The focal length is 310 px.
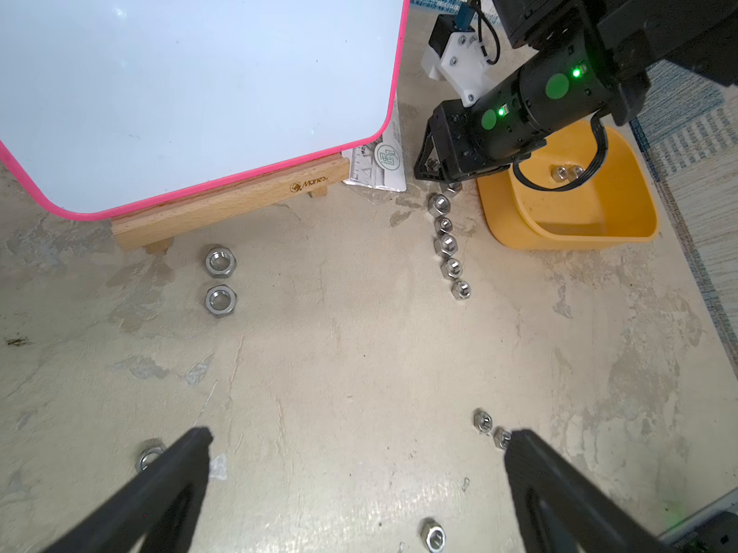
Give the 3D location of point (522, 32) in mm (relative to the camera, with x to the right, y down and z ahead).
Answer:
(102, -153, 204)

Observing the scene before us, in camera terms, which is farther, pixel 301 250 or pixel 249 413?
pixel 301 250

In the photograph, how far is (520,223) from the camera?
34.3 cm

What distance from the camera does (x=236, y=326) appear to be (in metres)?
0.27

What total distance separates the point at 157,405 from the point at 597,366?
0.47 meters

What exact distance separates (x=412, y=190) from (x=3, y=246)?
364mm

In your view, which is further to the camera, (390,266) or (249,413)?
(390,266)

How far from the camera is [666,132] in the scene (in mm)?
575

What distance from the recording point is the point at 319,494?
0.26 meters

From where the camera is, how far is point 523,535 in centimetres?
9.2

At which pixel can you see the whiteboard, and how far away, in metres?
(164, 96), 0.186 metres

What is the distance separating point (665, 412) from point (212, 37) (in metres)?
0.61

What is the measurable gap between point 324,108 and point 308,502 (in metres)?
0.30

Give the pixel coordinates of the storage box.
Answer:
[572, 234]

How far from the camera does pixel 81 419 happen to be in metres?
0.22

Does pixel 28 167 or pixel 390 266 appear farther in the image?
pixel 390 266

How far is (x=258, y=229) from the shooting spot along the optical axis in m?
0.30

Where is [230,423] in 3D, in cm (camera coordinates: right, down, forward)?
(-11.1, 11.0, 24.9)

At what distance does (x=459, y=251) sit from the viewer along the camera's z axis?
0.37m
